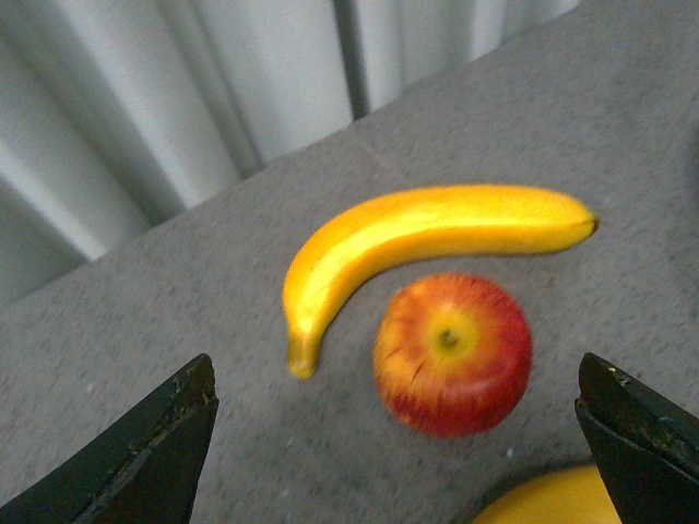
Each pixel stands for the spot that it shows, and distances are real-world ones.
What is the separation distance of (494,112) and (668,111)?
124mm

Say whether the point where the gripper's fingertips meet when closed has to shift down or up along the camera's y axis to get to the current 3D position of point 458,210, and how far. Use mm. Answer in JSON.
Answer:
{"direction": "up", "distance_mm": 54}

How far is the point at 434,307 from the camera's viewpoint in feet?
0.597

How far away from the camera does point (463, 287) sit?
0.185m

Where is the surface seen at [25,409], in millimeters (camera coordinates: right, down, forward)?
(-190, 83, 254)

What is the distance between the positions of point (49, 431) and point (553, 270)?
304 mm

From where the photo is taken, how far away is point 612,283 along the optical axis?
0.246 meters

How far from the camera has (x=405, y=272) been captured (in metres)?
0.272

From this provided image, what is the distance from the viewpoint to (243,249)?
0.304 metres

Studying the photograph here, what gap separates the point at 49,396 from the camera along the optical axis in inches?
10.11

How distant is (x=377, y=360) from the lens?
7.30 inches

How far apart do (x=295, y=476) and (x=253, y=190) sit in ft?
0.695

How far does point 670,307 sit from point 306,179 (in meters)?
0.248

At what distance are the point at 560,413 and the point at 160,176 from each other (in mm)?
308

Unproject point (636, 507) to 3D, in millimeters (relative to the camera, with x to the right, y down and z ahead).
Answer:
(52, 43, 78)

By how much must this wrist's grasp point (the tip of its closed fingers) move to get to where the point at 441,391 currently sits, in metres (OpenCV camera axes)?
(0.026, 0.025, 0.063)

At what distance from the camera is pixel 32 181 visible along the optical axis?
0.878 ft

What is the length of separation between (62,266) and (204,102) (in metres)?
0.166

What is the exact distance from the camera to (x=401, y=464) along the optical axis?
207 millimetres

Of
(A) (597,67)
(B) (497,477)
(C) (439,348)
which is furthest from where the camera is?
(A) (597,67)

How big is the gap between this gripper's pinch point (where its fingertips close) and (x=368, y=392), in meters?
0.136

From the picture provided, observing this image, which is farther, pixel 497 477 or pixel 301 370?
pixel 301 370

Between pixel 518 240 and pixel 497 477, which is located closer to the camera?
pixel 497 477

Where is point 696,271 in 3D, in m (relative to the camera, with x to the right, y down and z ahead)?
(0.195, 0.002, 0.243)

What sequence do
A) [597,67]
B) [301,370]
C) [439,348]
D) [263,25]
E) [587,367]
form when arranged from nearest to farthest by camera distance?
1. [587,367]
2. [439,348]
3. [301,370]
4. [263,25]
5. [597,67]

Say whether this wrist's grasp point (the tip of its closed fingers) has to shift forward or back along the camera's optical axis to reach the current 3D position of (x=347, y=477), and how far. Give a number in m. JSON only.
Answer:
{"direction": "forward", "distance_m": 0.105}
